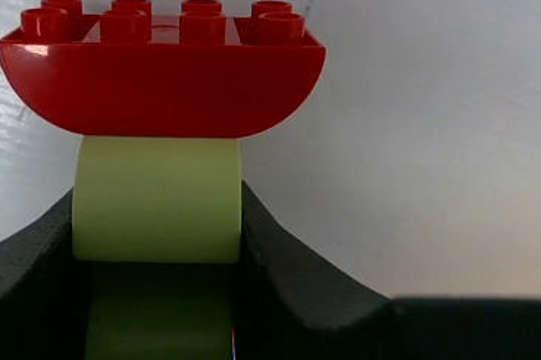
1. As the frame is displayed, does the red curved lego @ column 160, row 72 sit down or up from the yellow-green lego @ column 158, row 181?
Up.
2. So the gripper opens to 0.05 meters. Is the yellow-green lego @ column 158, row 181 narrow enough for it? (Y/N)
Y.
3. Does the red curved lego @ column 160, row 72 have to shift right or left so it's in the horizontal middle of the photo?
Right.
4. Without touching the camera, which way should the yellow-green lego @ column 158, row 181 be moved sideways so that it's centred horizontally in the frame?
Right.
